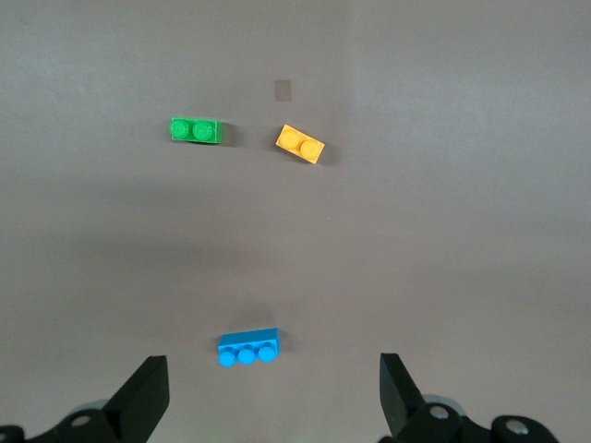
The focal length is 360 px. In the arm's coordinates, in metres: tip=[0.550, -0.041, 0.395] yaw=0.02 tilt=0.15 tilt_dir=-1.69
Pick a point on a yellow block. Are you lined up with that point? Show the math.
Yellow block: pixel (292, 140)
Where the gripper would land: (297, 204)
Error right in the image ~ -0.003 m
Error up in the image ~ 0.097 m
Image right, in the arm's axes = (cos(yaw), sin(yaw)) = (cos(0.02), sin(0.02)) = (1.000, 0.020)
Image up, in the arm's axes = (-sin(yaw), cos(yaw)) = (-0.020, 1.000)
Move = error right * image right + error up * image up = -0.003 * (1.000, 0.020) + 0.097 * (-0.020, 1.000) = (-0.005, 0.097) m
New position = tip + move = (0.550, -0.041) + (-0.005, 0.097) = (0.545, 0.056) m
Length of the move = sqrt((-0.005)**2 + 0.097**2) = 0.097 m
Lined up (within 0.02 m)? 0.097 >= 0.02, so no
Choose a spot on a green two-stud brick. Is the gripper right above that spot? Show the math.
Green two-stud brick: pixel (187, 129)
Where the gripper would land: (297, 204)
Error right in the image ~ -0.145 m
Error up in the image ~ 0.115 m
Image right, in the arm's axes = (cos(yaw), sin(yaw)) = (cos(0.02), sin(0.02)) = (1.000, 0.020)
Image up, in the arm's axes = (-sin(yaw), cos(yaw)) = (-0.020, 1.000)
Move = error right * image right + error up * image up = -0.145 * (1.000, 0.020) + 0.115 * (-0.020, 1.000) = (-0.147, 0.112) m
New position = tip + move = (0.550, -0.041) + (-0.147, 0.112) = (0.403, 0.071) m
Length of the move = sqrt((-0.147)**2 + 0.112**2) = 0.185 m
Lined up (within 0.02 m)? 0.185 >= 0.02, so no
